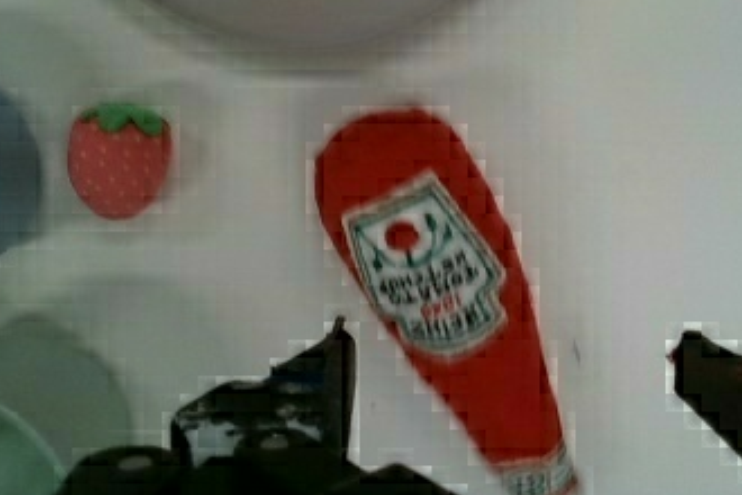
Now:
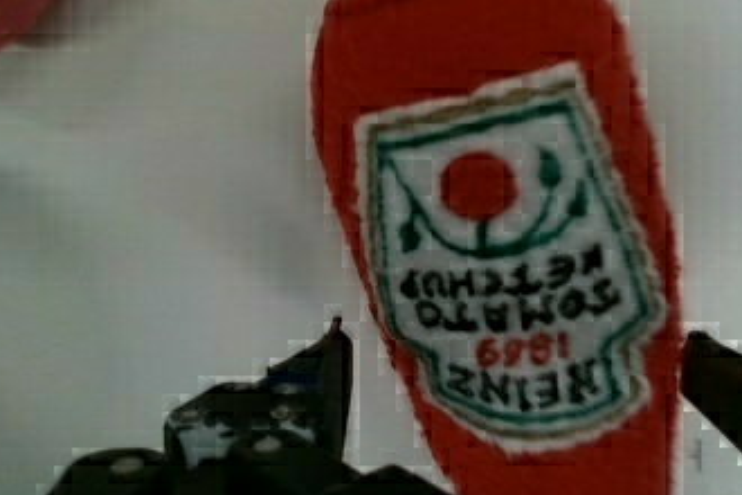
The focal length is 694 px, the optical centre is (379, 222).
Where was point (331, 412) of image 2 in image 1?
on the gripper
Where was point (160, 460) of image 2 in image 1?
on the gripper
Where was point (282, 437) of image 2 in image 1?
on the gripper
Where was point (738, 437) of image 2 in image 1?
on the gripper
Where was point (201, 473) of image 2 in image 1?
on the gripper
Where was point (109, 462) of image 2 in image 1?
on the gripper
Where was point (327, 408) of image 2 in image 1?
on the gripper
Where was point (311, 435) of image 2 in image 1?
on the gripper
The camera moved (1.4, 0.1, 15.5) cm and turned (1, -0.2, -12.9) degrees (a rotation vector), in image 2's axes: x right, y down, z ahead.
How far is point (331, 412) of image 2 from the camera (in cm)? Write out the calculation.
Match in image 1: it moves with the camera, so can't triangulate
Depth by eye ≈ 12.2 cm
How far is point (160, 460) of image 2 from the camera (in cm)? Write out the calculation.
Match in image 1: it moves with the camera, so can't triangulate
Depth by eye ≈ 9.7 cm
